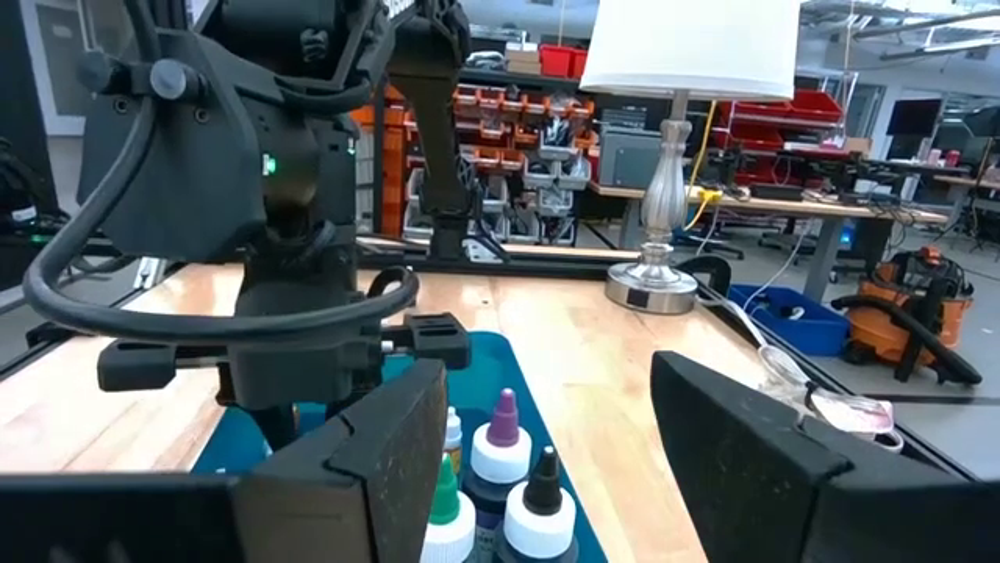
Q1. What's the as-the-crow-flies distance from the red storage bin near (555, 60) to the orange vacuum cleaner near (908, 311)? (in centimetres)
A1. roughly 200.2cm

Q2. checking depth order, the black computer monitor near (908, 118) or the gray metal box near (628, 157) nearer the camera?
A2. the gray metal box

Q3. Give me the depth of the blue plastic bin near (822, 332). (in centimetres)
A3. roughly 245.9cm

